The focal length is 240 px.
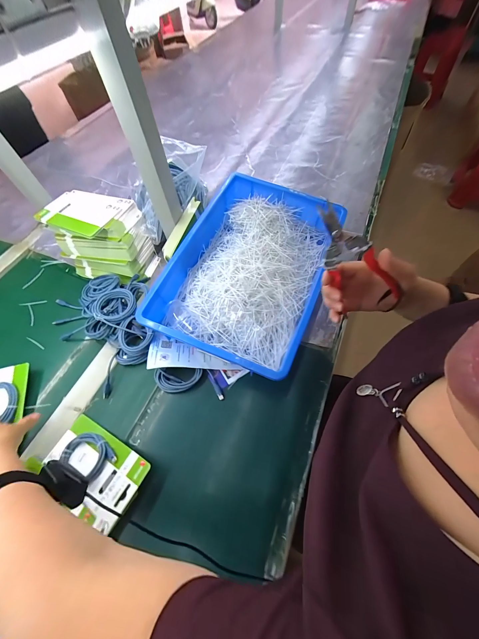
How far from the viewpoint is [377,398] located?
0.272m

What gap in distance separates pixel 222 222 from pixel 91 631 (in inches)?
24.22

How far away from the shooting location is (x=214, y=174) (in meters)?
0.790

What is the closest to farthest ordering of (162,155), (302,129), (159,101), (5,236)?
1. (162,155)
2. (5,236)
3. (302,129)
4. (159,101)

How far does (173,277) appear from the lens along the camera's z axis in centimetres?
51.5

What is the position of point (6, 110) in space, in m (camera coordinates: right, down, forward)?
(-1.291, -1.160, 1.346)

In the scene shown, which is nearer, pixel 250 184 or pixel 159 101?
pixel 250 184

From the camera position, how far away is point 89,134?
1.090 m

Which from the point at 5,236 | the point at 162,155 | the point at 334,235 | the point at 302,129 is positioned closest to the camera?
the point at 334,235

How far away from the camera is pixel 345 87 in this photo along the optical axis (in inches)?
44.10

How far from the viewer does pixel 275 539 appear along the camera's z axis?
349 millimetres

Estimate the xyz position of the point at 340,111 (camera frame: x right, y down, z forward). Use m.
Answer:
(0.406, -0.836, 0.973)

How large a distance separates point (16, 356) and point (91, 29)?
1.881 feet

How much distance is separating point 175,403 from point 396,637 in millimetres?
393

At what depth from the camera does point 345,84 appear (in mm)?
1144

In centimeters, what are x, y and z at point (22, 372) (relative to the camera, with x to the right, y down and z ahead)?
(-42.8, 10.4, 47.9)

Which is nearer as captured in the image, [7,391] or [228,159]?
[7,391]

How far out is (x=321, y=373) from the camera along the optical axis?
463 millimetres

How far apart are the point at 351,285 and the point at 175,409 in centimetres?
36.4

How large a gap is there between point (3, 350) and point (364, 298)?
73.5 centimetres

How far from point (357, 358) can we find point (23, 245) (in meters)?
1.400

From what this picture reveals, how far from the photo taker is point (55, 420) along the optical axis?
0.444 m

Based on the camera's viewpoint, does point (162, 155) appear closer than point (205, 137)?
Yes
